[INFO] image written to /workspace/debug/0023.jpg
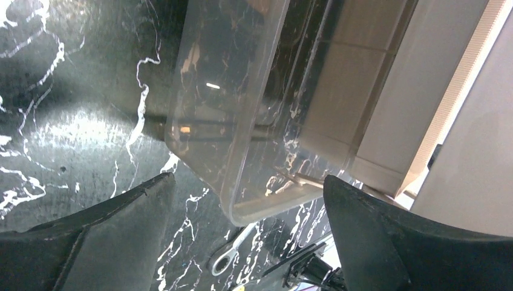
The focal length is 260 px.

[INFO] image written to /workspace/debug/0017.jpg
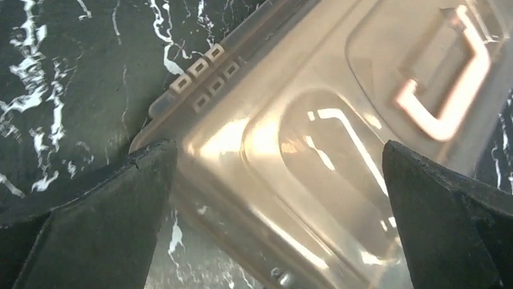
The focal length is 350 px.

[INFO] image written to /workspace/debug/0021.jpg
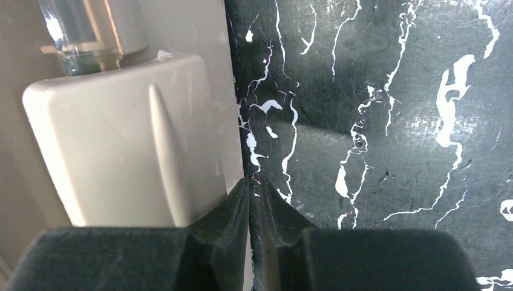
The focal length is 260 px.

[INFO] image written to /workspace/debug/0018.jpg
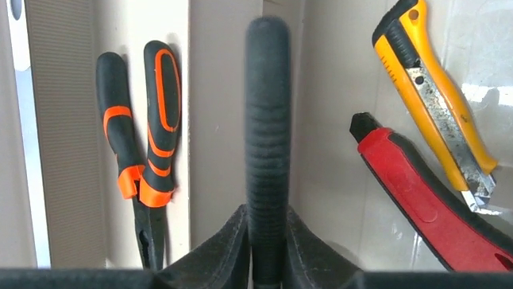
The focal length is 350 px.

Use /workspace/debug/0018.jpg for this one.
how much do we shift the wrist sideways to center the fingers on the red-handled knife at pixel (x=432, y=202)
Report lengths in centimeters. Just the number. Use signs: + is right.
10.7
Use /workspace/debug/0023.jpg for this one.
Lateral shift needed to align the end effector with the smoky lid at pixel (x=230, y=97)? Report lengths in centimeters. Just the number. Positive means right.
-1.0
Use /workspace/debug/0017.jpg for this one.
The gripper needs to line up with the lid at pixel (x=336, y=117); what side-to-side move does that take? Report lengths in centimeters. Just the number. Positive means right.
3.7
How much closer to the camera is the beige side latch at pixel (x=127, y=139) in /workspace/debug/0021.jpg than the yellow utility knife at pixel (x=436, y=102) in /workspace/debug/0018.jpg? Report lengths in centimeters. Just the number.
13.6
